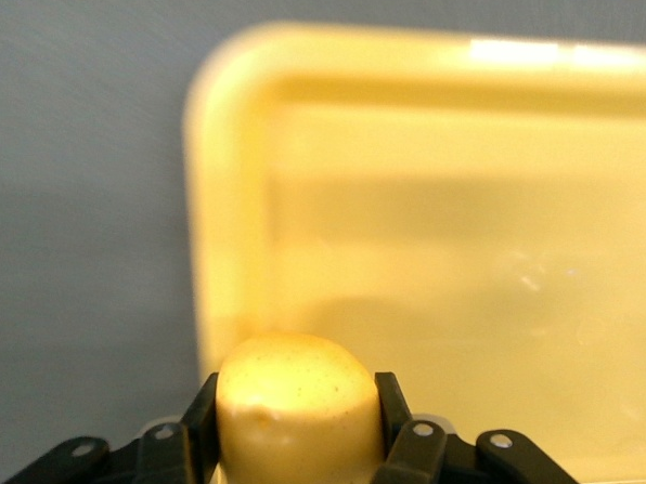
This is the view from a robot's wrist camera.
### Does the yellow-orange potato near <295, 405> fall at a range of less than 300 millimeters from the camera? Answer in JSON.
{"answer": true}

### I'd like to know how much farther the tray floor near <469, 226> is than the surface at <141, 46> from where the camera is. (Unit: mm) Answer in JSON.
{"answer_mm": 29}

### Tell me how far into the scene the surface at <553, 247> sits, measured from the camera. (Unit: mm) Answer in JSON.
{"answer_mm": 202}

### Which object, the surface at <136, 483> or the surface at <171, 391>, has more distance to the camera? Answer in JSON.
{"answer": "surface at <171, 391>"}

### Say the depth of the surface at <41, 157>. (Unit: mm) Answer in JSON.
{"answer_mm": 174}

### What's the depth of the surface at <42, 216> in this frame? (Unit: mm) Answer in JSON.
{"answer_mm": 180}

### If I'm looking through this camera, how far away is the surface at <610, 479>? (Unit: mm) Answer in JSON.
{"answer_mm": 247}

